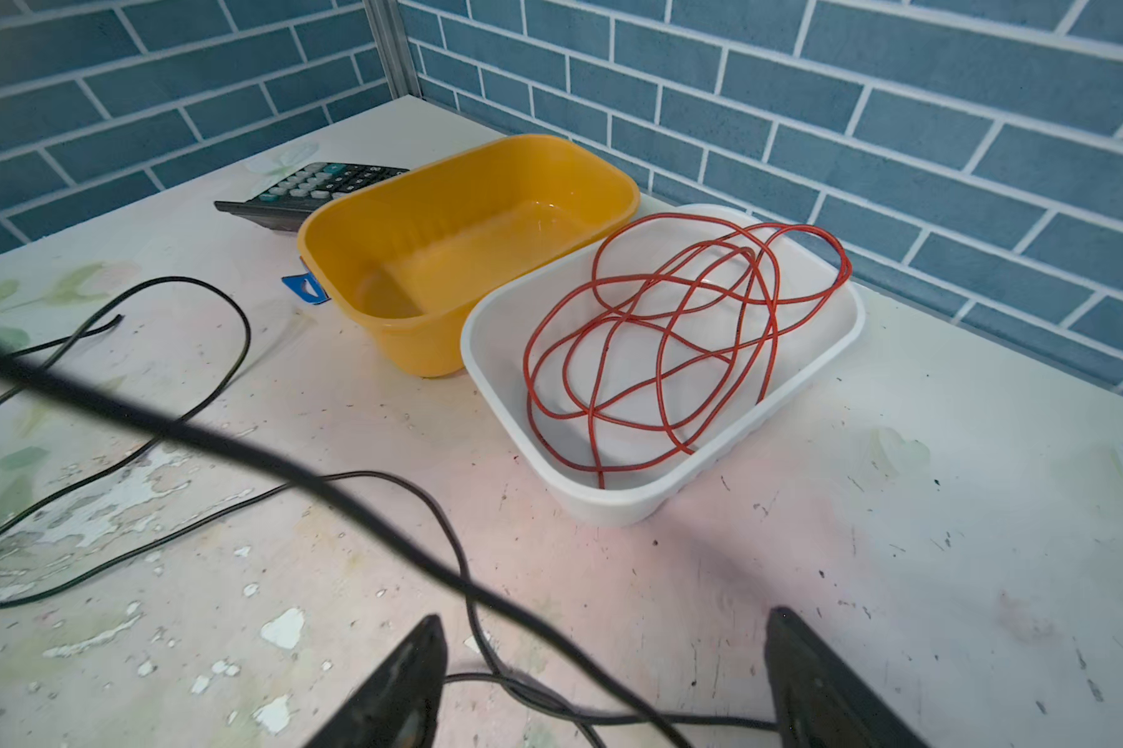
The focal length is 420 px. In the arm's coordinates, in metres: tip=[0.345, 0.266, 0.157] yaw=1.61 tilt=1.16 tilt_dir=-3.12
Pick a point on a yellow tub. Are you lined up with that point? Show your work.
Yellow tub: at (430, 237)
Spot straight below the gripper: (590, 702)
Gap right in the image ~ -0.149 m
Gap up in the image ~ 0.333 m
Image right, in the arm's axes = (cos(yaw), sin(yaw)) = (cos(1.61), sin(1.61)) = (-0.039, 0.999)
Image up, in the arm's axes = (-sin(yaw), cos(yaw)) = (-0.999, -0.039)
Move = gap right * image right + gap up * image up = -0.149 * (-0.039, 0.999) + 0.333 * (-0.999, -0.039) = (-0.327, -0.162) m
Target = tip + move = (0.345, 0.266) + (-0.327, -0.162) = (0.018, 0.104) m
Length of the move = sqrt((-0.327)**2 + (-0.162)**2) = 0.365 m
Lined up (within 0.02 m)? 0.365 >= 0.02, so no
